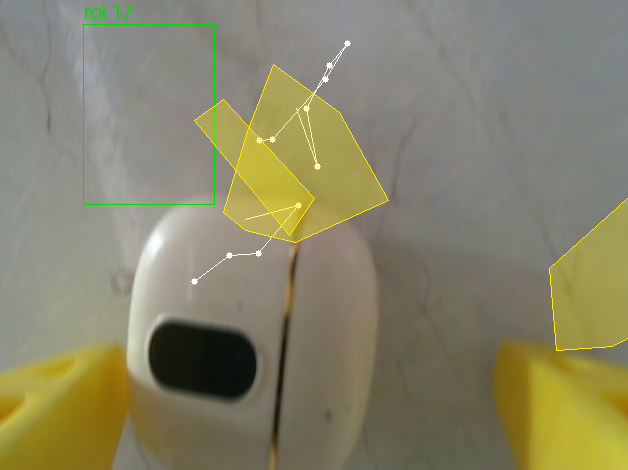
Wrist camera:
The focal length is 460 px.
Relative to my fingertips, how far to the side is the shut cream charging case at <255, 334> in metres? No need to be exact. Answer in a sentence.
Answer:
Taken left-right from the claw, the shut cream charging case at <255, 334> is located 0.01 m left.
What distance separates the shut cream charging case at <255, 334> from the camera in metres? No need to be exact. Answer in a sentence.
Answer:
The estimated depth of the shut cream charging case at <255, 334> from the camera is 0.07 m.
